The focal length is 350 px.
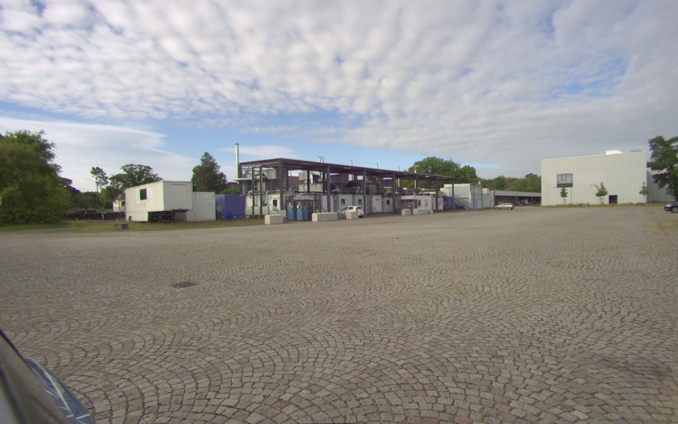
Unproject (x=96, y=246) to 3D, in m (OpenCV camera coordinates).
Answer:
(-10.89, 1.60, 16.19)

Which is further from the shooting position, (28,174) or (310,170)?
(310,170)

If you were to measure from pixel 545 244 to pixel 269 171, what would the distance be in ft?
113

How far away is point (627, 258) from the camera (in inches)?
346

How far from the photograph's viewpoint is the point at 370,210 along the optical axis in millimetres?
55711

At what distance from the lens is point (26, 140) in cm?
3875

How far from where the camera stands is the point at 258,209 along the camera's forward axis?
4252 cm

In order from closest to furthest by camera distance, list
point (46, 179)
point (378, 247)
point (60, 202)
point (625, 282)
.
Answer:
point (625, 282) < point (378, 247) < point (60, 202) < point (46, 179)

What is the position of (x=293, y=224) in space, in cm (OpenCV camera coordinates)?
(-393, 129, 3479)

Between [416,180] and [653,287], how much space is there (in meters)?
66.2

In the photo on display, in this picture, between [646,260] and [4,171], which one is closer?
[646,260]

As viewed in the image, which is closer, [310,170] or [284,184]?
[284,184]

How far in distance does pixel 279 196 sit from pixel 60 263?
29.4 metres

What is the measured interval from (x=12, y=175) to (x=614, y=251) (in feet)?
146

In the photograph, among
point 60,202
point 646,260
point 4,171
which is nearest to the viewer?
point 646,260

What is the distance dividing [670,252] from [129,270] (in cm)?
1494

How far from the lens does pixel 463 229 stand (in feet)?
64.9

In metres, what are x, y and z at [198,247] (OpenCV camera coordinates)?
(-5.70, 1.53, 14.88)

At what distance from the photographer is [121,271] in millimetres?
10087

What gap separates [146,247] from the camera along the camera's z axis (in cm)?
1547

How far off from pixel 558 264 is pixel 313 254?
703 centimetres

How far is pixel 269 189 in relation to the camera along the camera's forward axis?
43684mm

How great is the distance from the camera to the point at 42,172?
133ft
